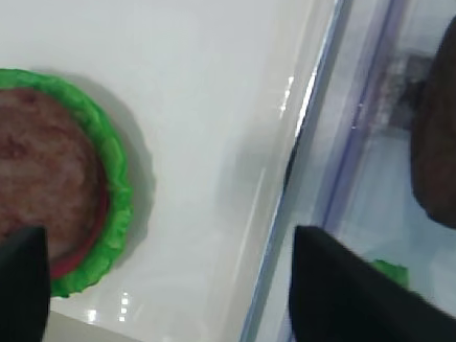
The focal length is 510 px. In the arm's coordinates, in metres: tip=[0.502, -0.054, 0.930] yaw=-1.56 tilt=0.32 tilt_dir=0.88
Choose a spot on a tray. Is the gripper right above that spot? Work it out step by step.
Tray: at (194, 45)
Where the gripper would land: (236, 156)
Error right in the picture: about -0.023 m
Error up in the picture: about 0.055 m
Picture right, in the arm's axes = (cos(yaw), sin(yaw)) = (cos(-1.56), sin(-1.56)) = (0.011, -1.000)
Picture up, in the arm's axes = (-sin(yaw), cos(yaw)) = (1.000, 0.011)
Move = error right * picture right + error up * picture up = -0.023 * (0.011, -1.000) + 0.055 * (1.000, 0.011) = (0.055, 0.024) m
New position = tip + move = (0.502, -0.054) + (0.055, 0.024) = (0.557, -0.030) m
Length of the move = sqrt(0.055^2 + 0.024^2) = 0.060 m
Lined up (within 0.02 m)? 0.060 >= 0.02, so no
